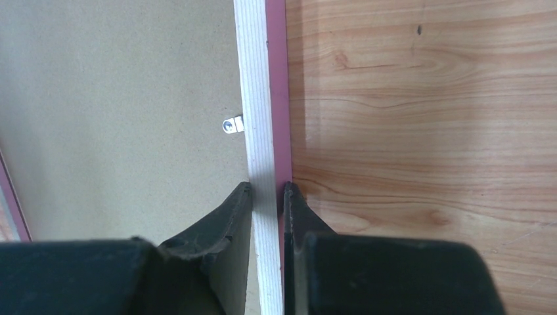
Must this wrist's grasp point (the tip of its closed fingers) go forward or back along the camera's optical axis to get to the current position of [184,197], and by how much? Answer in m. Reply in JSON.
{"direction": "forward", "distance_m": 0.047}

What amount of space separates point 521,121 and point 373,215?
71 millimetres

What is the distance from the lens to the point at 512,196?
0.366 ft

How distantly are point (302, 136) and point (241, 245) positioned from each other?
6.8 cm

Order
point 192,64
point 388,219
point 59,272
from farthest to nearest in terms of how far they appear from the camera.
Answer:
point 192,64
point 388,219
point 59,272

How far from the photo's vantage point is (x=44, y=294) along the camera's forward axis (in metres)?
0.030

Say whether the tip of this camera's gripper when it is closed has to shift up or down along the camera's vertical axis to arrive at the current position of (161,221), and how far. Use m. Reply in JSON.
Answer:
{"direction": "down", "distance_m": 0.033}

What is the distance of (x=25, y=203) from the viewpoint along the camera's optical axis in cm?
30.2

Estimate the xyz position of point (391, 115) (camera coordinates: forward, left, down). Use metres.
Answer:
(0.123, -0.051, -0.018)

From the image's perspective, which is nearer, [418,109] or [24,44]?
[418,109]

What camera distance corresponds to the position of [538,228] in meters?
0.111

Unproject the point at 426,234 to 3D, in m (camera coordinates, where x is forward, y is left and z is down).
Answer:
(0.131, -0.071, 0.037)

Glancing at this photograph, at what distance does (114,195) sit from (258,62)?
179mm

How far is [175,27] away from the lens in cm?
15.9

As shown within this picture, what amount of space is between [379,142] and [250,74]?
0.069m

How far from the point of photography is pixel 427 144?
0.393 feet

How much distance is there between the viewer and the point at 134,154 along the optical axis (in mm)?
206

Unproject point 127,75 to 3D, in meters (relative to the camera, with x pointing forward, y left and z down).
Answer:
(0.183, 0.097, -0.053)

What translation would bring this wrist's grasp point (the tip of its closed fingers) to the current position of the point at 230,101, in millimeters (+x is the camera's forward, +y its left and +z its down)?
(9, 20, -49)

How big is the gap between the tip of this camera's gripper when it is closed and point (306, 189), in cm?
2.3

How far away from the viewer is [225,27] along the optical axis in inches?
5.74

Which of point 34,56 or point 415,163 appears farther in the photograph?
point 34,56

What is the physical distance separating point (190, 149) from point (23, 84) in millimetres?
174

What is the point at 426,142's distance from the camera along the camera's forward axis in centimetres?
12.0

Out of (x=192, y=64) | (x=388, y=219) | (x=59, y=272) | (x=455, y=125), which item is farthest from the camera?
(x=192, y=64)
